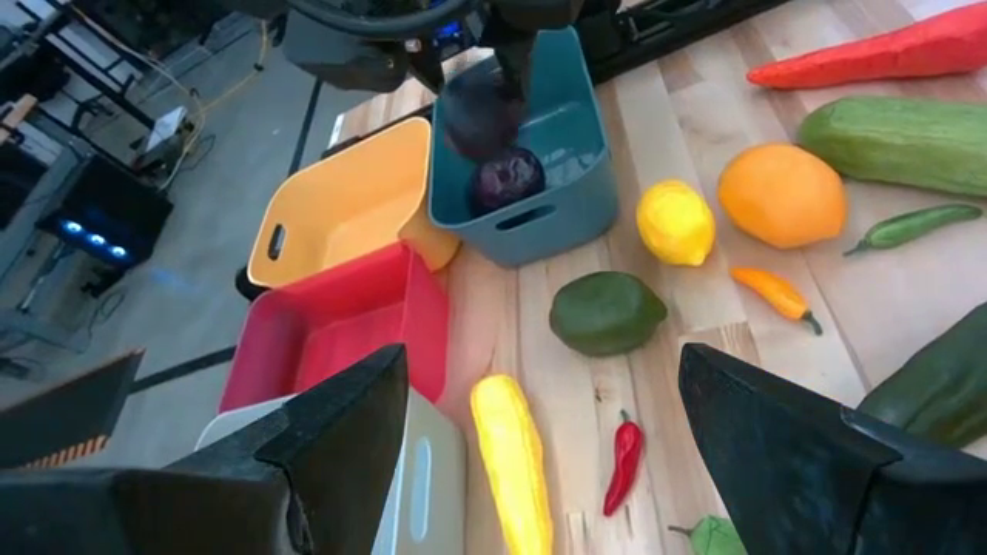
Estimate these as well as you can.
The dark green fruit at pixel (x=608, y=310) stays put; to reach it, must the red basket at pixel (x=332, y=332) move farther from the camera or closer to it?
closer

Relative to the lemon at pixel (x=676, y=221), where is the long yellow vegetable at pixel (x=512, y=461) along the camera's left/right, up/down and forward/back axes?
10.8 centimeters left, then 14.9 centimeters down, then 2.7 centimeters back

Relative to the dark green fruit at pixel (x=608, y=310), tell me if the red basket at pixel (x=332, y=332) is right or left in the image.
left

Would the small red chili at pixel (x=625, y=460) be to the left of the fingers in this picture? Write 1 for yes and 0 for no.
0

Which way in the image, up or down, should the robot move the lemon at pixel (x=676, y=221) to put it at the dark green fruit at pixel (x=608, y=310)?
down

